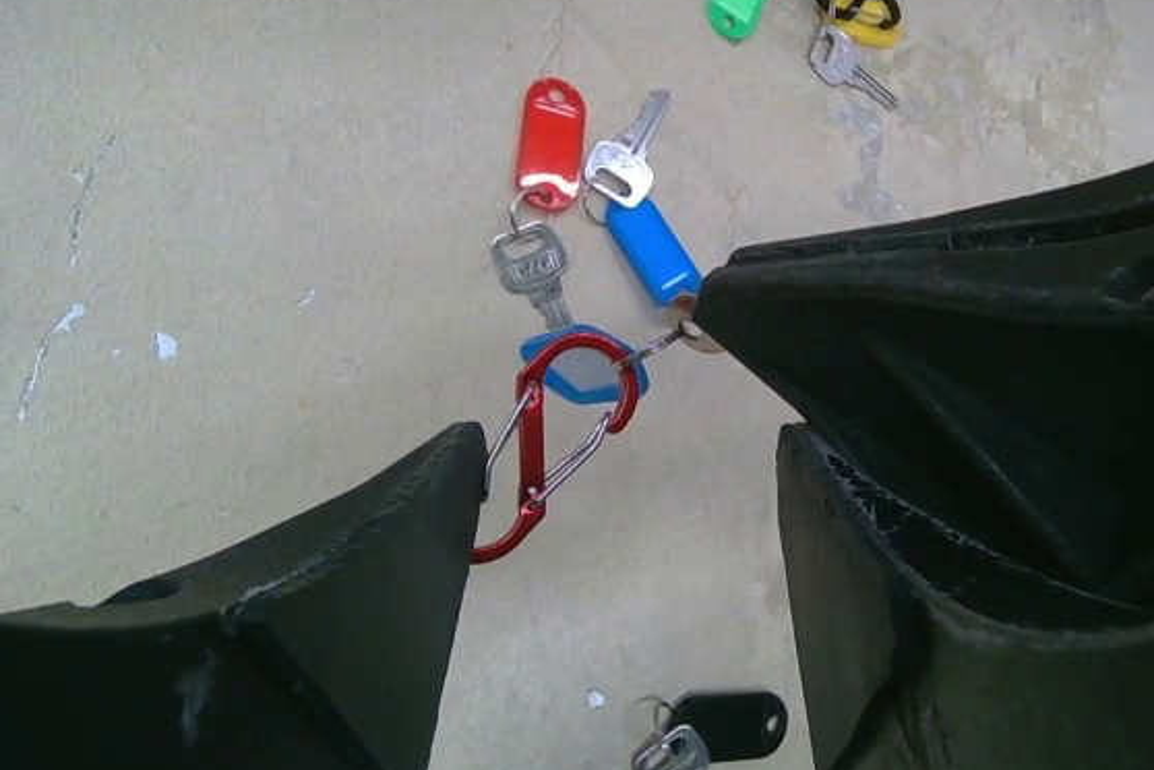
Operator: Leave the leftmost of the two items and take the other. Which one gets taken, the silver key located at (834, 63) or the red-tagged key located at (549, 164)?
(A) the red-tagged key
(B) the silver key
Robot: B
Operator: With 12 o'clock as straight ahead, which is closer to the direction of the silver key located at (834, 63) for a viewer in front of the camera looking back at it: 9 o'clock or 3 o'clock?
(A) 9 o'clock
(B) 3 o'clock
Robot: A
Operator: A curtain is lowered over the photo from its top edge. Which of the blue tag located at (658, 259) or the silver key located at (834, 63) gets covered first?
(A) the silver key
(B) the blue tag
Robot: A
